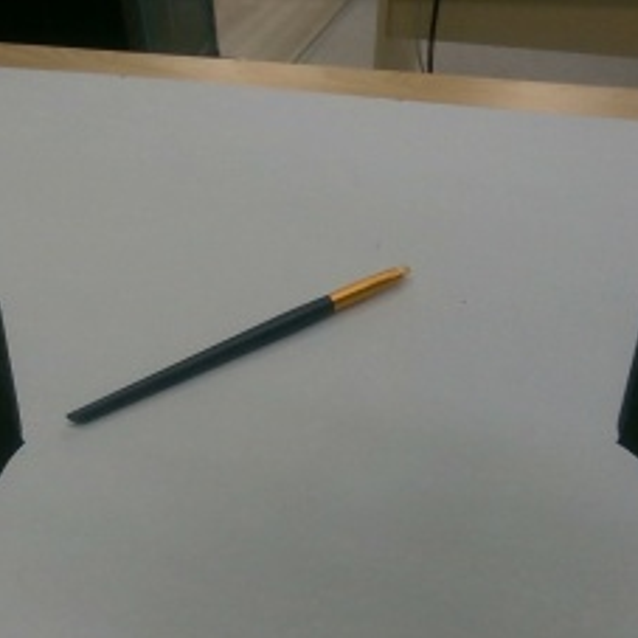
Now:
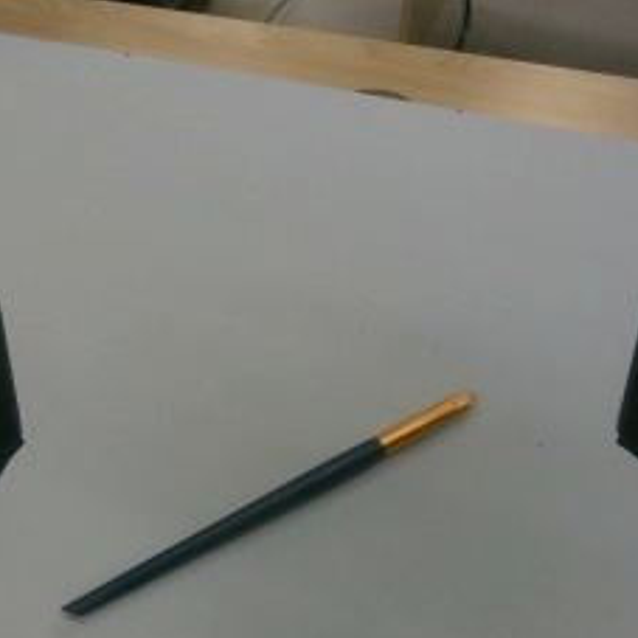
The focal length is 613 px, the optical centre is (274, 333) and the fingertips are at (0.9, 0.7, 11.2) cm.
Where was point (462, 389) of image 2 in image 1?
[399, 265]
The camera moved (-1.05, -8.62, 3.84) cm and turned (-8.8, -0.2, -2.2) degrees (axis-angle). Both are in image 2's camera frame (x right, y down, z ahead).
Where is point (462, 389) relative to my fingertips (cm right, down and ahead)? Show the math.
Same point in image 1: (399, 265)
Lens distortion: small
With the camera's turn undone = (399, 265) rotated by (8.8, 0.2, 2.2) degrees = (409, 172)
Disparity in y = 172 - 389 = -217 px
Pixels from centre = 172 - 333 = -161 px
Depth = (focal length * move down - pixels from centre * move ahead) / disparity = (613 * (-8.62) - (-161) * 3.84) / (-217) = (-5284.06 - (-618.24)) / (-217) = -4665.82 / (-217) = 21.5 cm
Right of the camera = (x - centre x) * depth / focal length = (462 - 274) * 21.5 / 613 = 6.6 cm
Down from the camera = (y - centre y) * depth / focal length = (389 - 333) * 21.5 / 613 = 2.0 cm
From the fingertips = (right, down, depth) - fingertips = (6.6, 2.0, 21.5) - (0.9, 0.7, 11.2) = (5.7, 1.3, 10.3) cm
Between the fingers? no
